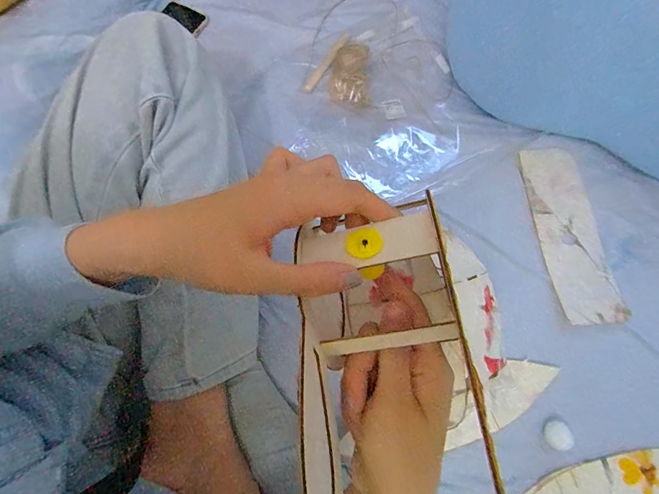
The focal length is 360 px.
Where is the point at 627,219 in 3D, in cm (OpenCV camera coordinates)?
(41.5, -3.8, 49.9)

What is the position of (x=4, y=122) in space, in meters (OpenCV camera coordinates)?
(-0.456, -0.174, 0.502)

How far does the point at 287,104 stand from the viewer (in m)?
0.555

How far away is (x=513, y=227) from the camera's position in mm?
498

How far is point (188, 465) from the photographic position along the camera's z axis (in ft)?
1.220

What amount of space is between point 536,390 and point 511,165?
1.008 feet

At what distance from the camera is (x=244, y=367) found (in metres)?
0.405

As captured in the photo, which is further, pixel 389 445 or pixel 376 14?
pixel 376 14

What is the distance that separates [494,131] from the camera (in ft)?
1.789

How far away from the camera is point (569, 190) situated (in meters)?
0.510

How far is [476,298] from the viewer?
318 mm

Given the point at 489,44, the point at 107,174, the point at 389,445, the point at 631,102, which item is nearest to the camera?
the point at 389,445

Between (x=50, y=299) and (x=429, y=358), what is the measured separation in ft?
1.007

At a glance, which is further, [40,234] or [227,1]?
[227,1]

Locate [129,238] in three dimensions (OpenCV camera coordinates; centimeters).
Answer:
(-12.3, -0.5, 22.0)

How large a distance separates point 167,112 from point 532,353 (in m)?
0.494

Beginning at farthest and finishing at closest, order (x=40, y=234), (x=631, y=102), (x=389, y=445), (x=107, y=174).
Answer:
(x=631, y=102), (x=107, y=174), (x=40, y=234), (x=389, y=445)

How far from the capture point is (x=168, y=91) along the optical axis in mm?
349

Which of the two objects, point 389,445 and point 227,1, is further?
point 227,1

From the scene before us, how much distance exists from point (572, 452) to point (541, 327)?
140mm

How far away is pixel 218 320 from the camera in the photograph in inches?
15.47

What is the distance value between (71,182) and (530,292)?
541mm

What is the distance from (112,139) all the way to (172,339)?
0.209 m
